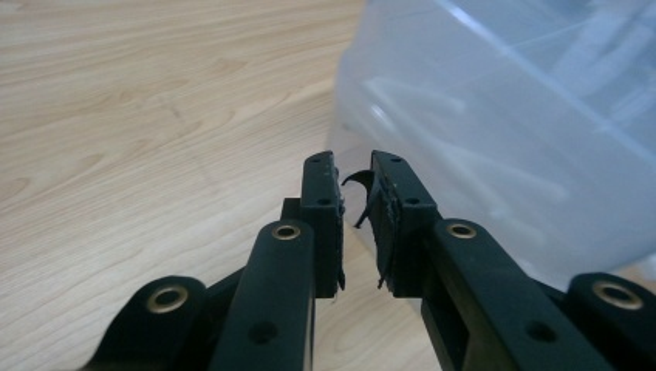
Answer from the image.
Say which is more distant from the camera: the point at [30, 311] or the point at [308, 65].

The point at [308, 65]

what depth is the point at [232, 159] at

29.2 cm

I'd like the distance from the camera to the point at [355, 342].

22.7 cm

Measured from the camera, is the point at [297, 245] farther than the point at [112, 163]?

No

